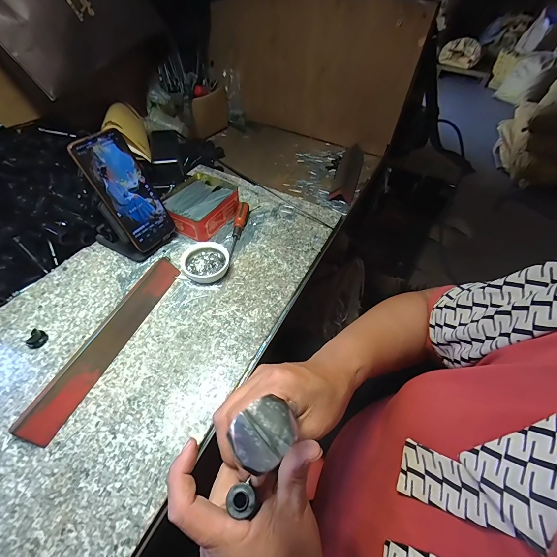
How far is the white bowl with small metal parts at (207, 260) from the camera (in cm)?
45.2
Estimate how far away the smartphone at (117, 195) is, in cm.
42.8
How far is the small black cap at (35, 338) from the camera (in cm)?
37.0
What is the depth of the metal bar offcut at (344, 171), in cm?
68.2
